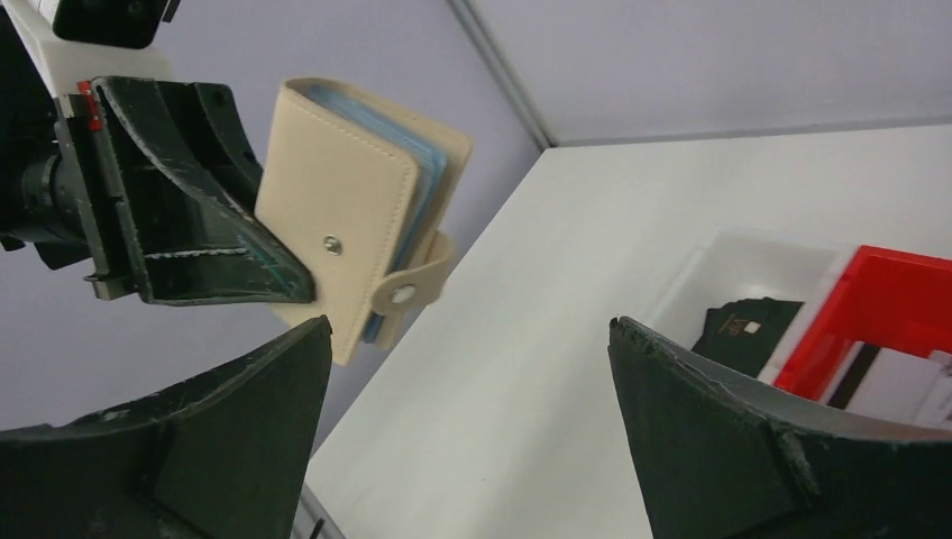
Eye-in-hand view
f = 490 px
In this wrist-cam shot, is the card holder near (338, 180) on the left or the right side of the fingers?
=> left
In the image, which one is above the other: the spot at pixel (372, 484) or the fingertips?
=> the fingertips
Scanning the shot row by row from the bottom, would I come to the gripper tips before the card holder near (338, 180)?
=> yes
